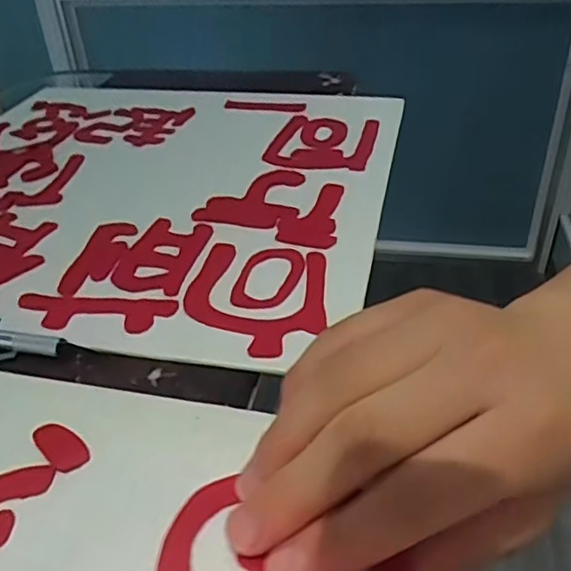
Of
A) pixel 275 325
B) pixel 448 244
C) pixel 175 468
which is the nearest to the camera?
pixel 175 468

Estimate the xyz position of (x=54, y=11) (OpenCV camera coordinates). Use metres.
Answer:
(-0.663, -0.786, 1.765)

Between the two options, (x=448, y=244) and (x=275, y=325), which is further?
(x=448, y=244)

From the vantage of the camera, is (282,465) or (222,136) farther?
(222,136)

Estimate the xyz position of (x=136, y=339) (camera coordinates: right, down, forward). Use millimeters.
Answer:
(-61, 22, 251)

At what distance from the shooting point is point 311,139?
402mm

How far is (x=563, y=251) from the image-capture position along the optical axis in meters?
2.32

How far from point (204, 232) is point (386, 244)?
2.02 metres

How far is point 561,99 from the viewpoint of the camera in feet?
7.39

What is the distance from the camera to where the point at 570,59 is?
2111 mm

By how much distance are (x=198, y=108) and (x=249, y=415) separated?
14.06 inches

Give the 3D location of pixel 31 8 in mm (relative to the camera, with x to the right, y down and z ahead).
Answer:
(-720, -787, 1746)

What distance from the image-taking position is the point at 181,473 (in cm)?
19.8

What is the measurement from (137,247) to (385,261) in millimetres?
2126

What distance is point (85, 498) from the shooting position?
0.19 meters

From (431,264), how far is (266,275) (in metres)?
2.12

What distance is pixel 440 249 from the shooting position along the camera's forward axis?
89.44 inches

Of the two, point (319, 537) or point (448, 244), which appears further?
point (448, 244)

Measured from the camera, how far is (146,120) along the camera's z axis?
1.450 ft

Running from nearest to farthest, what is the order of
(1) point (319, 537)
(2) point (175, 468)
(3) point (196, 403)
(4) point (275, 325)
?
(1) point (319, 537)
(2) point (175, 468)
(3) point (196, 403)
(4) point (275, 325)

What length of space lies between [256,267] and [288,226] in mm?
40

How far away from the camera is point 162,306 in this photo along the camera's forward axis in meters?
0.27

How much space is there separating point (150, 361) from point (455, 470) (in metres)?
0.13
